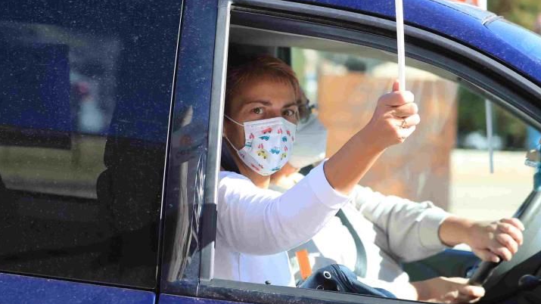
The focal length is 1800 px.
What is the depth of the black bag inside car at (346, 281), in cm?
419.5
